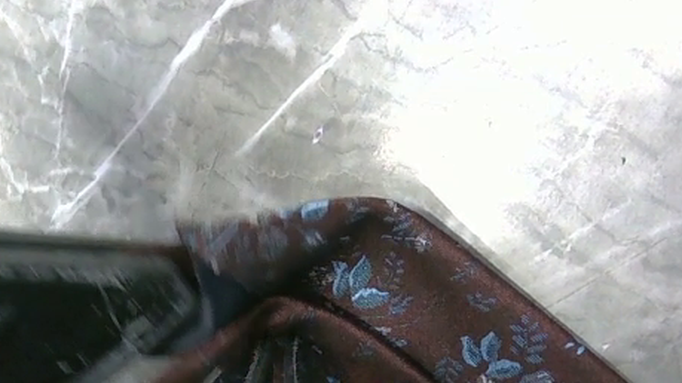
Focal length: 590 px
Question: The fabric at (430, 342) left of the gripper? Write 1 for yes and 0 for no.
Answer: 0

